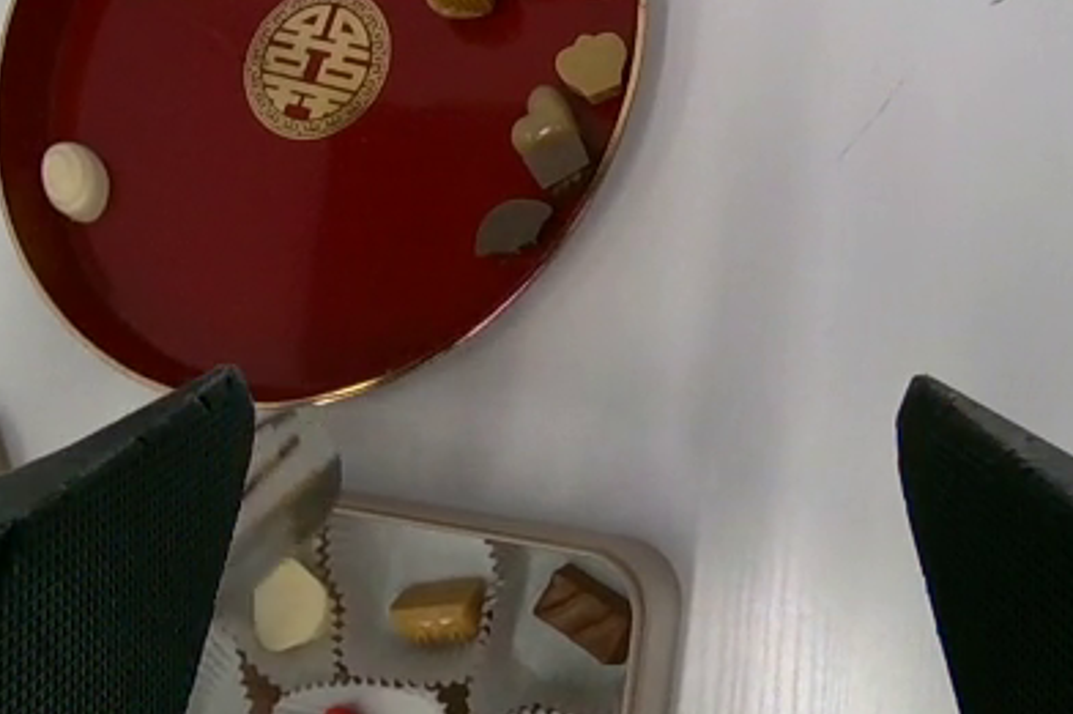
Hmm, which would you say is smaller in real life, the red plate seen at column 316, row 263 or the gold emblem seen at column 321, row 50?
gold emblem
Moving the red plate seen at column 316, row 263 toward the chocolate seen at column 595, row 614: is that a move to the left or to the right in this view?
right
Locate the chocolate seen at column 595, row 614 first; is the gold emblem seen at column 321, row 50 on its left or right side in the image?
left
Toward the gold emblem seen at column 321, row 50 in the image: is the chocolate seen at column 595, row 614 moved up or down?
up
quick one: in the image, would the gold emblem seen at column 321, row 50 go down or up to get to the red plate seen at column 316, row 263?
down
